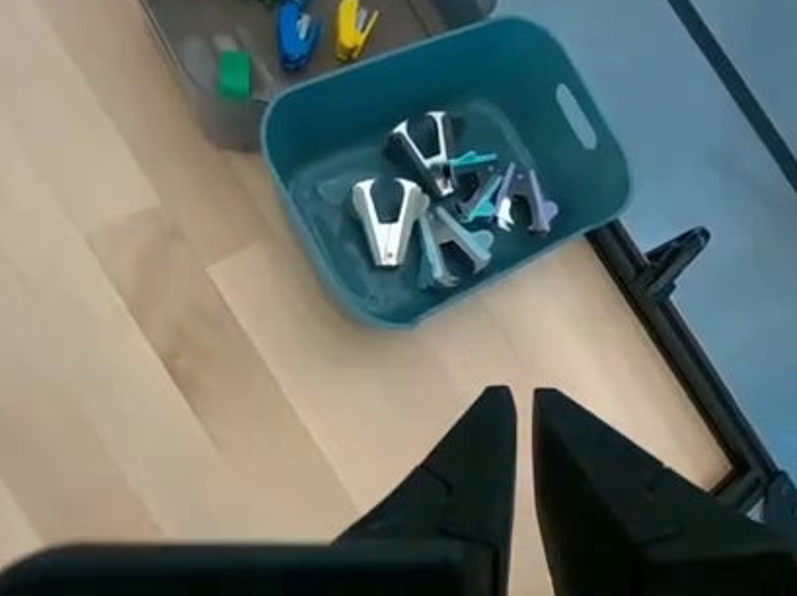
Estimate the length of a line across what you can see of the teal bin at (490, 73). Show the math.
Actual size ≈ 15.2 cm
Edge pixels: (387, 55), (504, 276)
Apparent size = √((504 - 387)² + (276 - 55)²) = 250 px
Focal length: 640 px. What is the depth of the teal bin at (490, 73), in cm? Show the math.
Depth = focal length · actual size / apparent size = 640 · 15.2 / 250 = 38.9 cm
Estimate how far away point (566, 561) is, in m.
0.09
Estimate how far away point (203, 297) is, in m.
0.38
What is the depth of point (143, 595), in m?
0.03
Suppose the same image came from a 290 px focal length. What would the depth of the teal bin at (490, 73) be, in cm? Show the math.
Depth = focal length · actual size / apparent size = 290 · 15.2 / 250 = 17.6 cm
